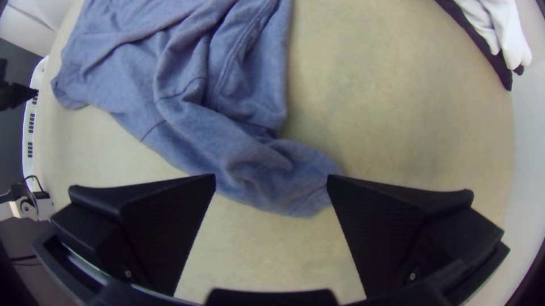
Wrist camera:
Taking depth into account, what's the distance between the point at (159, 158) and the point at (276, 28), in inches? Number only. 6.5
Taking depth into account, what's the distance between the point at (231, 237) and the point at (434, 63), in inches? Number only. 10.5
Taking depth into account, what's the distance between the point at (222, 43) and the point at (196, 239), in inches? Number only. 7.3
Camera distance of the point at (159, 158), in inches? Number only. 6.6
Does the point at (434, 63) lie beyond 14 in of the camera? nope
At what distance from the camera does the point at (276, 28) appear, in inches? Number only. 6.2
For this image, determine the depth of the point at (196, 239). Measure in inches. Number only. 6.1
